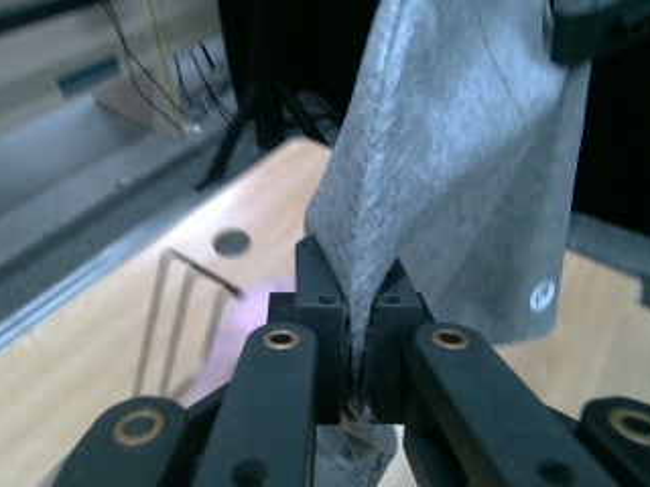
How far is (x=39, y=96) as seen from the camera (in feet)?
4.045

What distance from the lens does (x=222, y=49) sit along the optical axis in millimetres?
2320

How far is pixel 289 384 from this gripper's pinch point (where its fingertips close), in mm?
55

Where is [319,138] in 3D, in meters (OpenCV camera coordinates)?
(-0.020, -0.372, 1.571)

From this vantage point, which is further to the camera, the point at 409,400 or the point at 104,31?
the point at 104,31

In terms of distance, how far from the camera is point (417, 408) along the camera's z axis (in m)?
0.075

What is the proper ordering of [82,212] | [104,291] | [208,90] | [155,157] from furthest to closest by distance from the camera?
[208,90]
[155,157]
[82,212]
[104,291]

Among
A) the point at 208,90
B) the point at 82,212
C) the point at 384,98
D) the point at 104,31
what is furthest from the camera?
the point at 208,90

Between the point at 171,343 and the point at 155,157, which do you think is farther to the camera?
the point at 155,157

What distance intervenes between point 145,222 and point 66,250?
252 mm

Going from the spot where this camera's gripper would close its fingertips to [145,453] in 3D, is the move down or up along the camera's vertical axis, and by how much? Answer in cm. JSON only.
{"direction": "down", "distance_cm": 1.7}

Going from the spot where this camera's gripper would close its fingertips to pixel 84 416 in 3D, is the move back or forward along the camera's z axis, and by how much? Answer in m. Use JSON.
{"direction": "forward", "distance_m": 0.288}

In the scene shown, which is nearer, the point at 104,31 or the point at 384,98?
the point at 384,98

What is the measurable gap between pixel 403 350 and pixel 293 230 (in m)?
0.509

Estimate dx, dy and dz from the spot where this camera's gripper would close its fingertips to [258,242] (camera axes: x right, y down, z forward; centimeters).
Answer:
(-8.8, -0.9, 45.4)

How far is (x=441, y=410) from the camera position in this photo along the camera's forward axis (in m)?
0.062

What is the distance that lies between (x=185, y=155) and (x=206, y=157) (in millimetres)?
81

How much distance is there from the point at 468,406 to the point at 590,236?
155.1 cm

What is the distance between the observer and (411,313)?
0.081 m

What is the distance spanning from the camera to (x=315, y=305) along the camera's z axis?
82mm

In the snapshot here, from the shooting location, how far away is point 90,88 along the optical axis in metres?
1.353

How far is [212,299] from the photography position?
504mm

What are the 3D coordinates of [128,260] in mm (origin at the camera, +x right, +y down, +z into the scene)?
(-246, 22, 537)

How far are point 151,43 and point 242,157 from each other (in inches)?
19.78

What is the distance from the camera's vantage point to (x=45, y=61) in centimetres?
120.6

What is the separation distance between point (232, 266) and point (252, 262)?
0.025 m

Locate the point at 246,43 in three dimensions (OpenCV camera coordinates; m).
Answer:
(-0.277, -0.705, 1.533)
